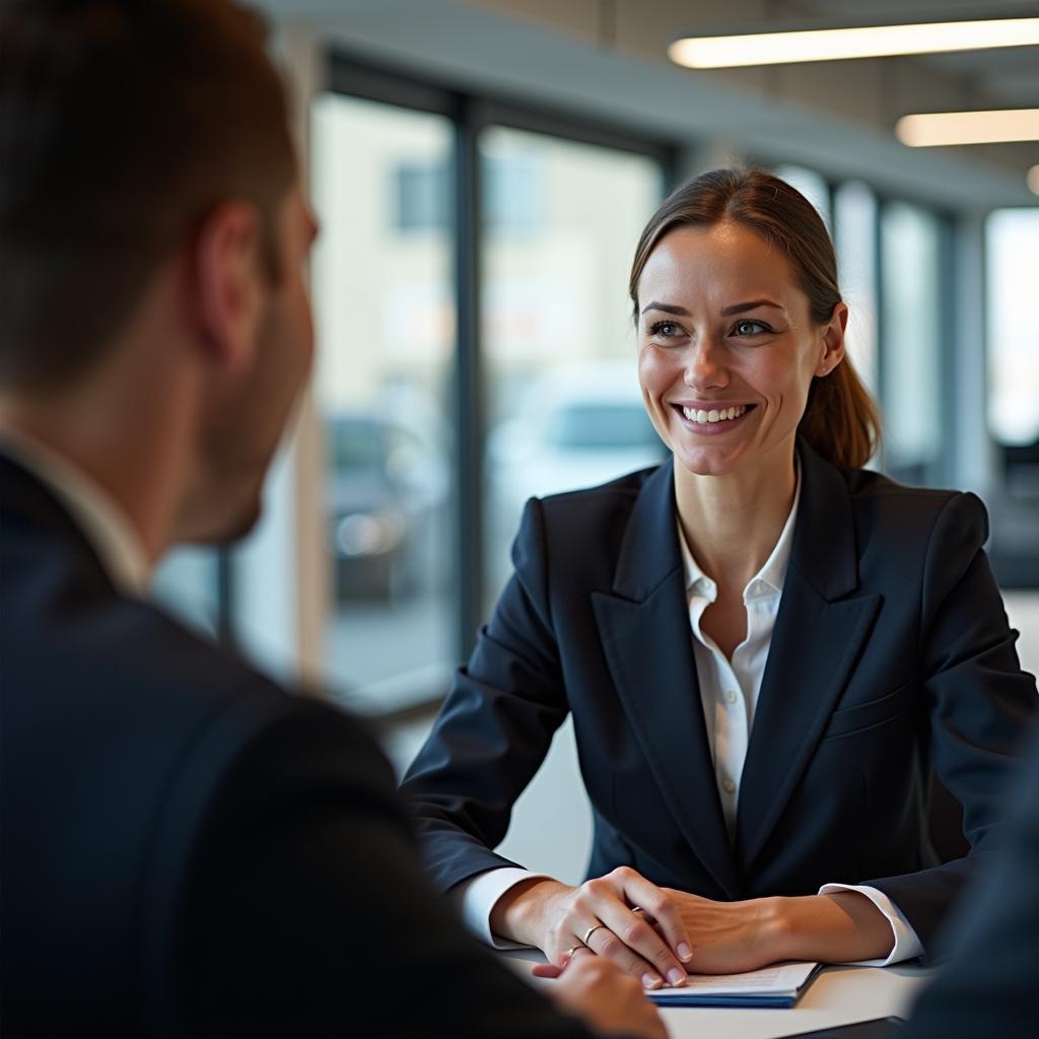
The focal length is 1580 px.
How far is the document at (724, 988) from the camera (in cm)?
160.7
